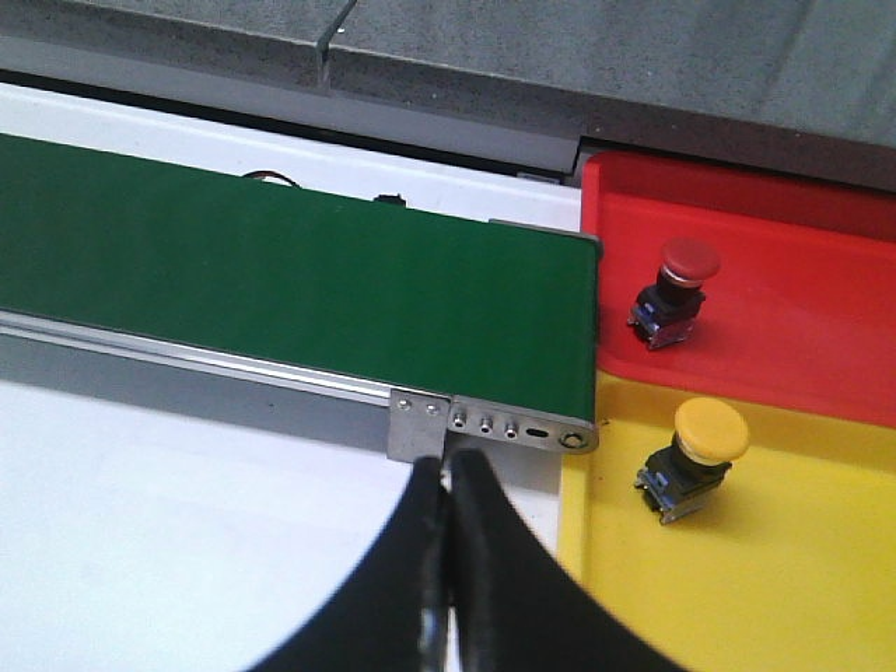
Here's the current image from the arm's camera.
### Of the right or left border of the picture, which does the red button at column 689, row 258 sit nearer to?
Right.

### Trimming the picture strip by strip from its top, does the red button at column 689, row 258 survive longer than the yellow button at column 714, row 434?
No.

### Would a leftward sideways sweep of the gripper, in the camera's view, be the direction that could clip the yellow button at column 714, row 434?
No.

